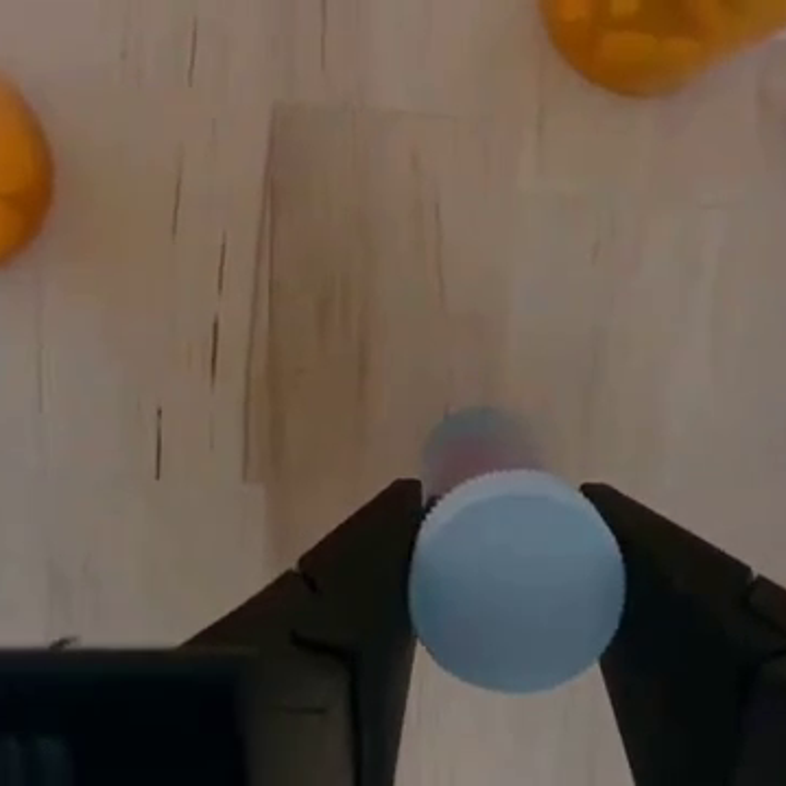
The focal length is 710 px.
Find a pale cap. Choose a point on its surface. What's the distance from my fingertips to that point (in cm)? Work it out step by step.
Where the fingertips would meet: pixel (514, 524), depth ≈ 11.0 cm
Pale cap: pixel (514, 584), depth ≈ 8.1 cm
Ahead = object depth - fingertip depth = 8.1 - 11.0 = -2.9 cm
Right of the fingertips ≈ -0.3 cm
Down from the fingertips ≈ 0.2 cm
Total distance = √(ahead² + right² + down²) = √((-2.9)² + (-0.3)² + 0.2²) = 2.9 cm
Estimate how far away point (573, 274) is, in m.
0.146
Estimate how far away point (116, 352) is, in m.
0.139
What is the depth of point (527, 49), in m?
0.139
